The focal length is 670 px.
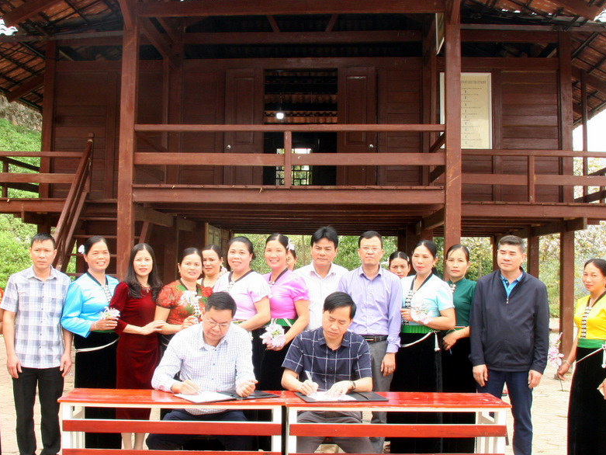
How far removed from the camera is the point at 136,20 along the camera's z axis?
7805 millimetres

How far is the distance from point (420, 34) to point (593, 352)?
647cm

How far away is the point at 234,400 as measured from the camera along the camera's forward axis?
3732mm

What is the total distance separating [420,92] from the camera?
400 inches

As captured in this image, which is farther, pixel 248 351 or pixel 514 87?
pixel 514 87

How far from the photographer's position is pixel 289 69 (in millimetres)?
10284

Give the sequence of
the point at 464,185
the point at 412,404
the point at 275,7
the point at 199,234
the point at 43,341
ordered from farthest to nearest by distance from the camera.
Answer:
the point at 199,234 → the point at 464,185 → the point at 275,7 → the point at 43,341 → the point at 412,404

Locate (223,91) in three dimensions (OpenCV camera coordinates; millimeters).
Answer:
(-1232, -2094, 10332)

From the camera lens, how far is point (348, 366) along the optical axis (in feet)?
13.5

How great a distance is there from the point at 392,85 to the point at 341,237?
12618 mm

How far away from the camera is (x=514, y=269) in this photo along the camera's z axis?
4.65 metres

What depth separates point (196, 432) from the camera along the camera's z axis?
3633mm

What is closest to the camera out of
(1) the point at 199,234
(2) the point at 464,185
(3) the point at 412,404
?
(3) the point at 412,404

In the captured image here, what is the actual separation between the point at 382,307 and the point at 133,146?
14.1 ft

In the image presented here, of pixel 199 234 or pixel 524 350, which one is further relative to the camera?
pixel 199 234

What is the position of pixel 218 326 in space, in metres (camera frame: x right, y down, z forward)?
(-0.49, 0.57, 3.90)

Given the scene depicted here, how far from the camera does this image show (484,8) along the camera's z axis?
9507 millimetres

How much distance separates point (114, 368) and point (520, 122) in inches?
296

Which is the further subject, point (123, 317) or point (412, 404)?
point (123, 317)

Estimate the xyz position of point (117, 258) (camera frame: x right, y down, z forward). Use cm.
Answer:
(-214, 35, 767)

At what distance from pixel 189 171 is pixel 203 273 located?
17.6 feet

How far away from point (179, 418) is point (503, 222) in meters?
8.60

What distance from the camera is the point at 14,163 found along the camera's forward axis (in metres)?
10.7
